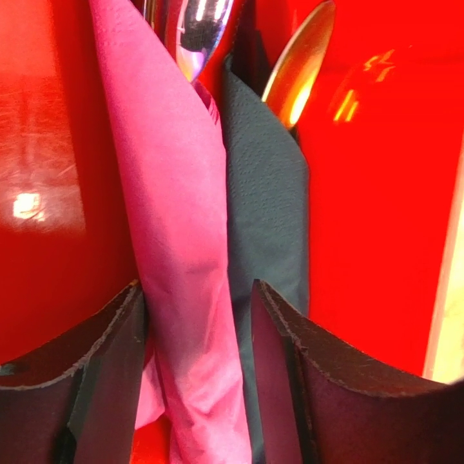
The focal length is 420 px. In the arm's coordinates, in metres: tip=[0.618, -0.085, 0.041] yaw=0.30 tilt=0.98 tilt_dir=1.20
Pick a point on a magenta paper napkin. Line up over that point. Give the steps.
Magenta paper napkin: at (165, 127)
Where the gripper would land: (199, 289)
Offset right in the picture ≈ -0.021 m
Offset up in the picture ≈ 0.055 m
Picture right, in the arm's axes = (cos(yaw), sin(yaw)) = (cos(0.30), sin(0.30)) = (0.955, 0.296)
Picture up, in the arm's axes = (-sin(yaw), cos(yaw)) = (-0.296, 0.955)
Move = offset right * picture right + offset up * picture up = -0.021 * (0.955, 0.296) + 0.055 * (-0.296, 0.955) = (-0.036, 0.046) m
Goal = tip + move = (0.618, -0.085) + (-0.036, 0.046) = (0.582, -0.039) m
Length of the move = sqrt((-0.036)^2 + 0.046^2) = 0.058 m
Lined up before the move (within 0.02 m)? 0.058 >= 0.02, so no
